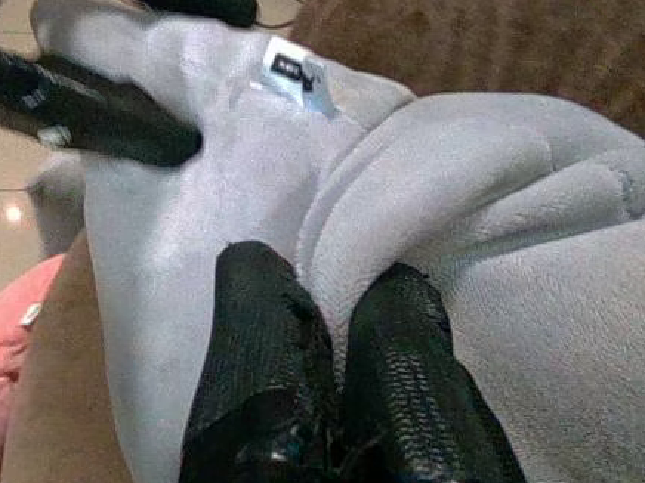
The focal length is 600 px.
How far away does the surface at 517,45 sit from the point where this was shot? Roughly is fine. Use a full sentence.
=> The depth of the surface at 517,45 is 22 in.
The surface at 559,426 is how far from the camera? Roughly is fine. Use a full sentence.
=> Measured from the camera, the surface at 559,426 is 3 in away.
Now determine: the surface at 212,372 or the surface at 404,14, which is farther from the camera? Use a full sentence.
=> Out of the surface at 212,372 and the surface at 404,14, the one further from the camera is the surface at 404,14.
